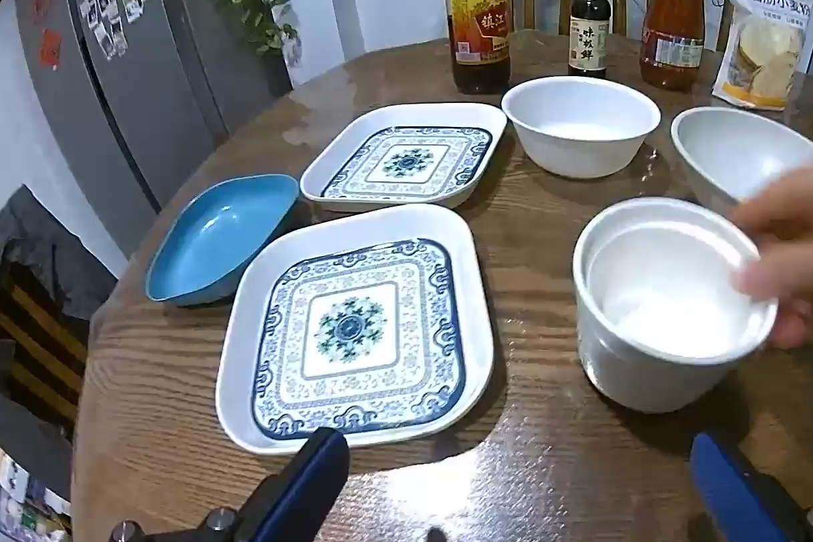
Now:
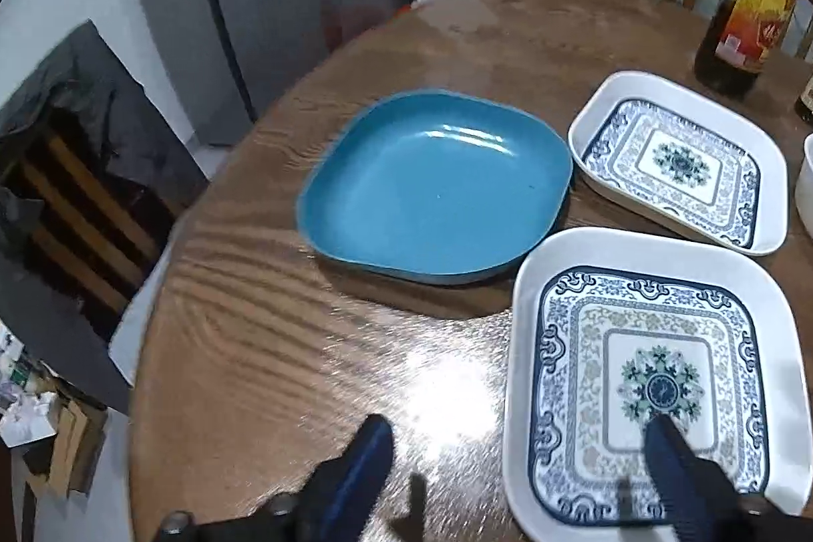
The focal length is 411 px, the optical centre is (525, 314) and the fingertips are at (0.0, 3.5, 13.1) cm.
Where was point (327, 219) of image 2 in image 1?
[165, 283]
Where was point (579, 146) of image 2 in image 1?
[318, 182]
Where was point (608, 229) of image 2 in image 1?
[306, 228]
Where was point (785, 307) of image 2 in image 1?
[465, 230]
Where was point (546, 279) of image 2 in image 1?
[275, 277]
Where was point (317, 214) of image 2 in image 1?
[159, 281]
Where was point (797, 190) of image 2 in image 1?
[519, 136]
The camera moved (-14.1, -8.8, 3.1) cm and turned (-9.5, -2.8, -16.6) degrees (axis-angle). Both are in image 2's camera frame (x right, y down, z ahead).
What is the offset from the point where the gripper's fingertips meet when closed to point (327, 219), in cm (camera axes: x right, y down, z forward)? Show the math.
Same point in image 1: (165, 283)
Lens distortion: too large to triangulate
Estimated depth ≈ 19.4 cm
Right of the camera ≈ -10.4 cm
Down from the camera ≈ -5.0 cm
From the fingertips = (right, down, depth) - fingertips = (-10.4, -5.0, 19.4) - (0.0, 3.5, 13.1) = (-10.4, -8.5, 6.3) cm
Between the fingers? no
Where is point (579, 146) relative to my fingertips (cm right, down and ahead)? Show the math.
Same point in image 1: (318, 182)
Lens distortion: too large to triangulate
Estimated depth ≈ 24.0 cm
Right of the camera ≈ 3.4 cm
Down from the camera ≈ -10.5 cm
From the fingertips = (right, down, depth) - fingertips = (3.4, -10.5, 24.0) - (0.0, 3.5, 13.1) = (3.4, -14.0, 10.9) cm
Between the fingers? no
